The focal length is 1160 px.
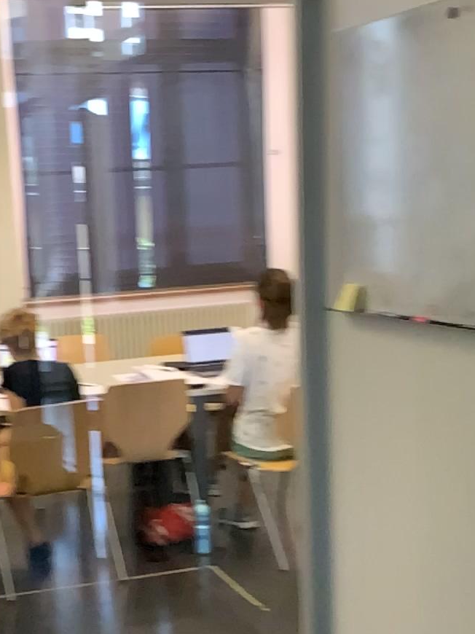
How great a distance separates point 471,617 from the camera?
283cm

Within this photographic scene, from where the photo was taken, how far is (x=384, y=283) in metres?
3.09

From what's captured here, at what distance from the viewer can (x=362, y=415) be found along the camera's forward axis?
10.8 feet

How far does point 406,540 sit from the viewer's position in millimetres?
3105

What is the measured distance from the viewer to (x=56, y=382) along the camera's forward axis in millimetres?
4748

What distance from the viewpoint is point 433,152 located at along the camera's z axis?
112 inches

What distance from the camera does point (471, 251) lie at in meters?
2.72
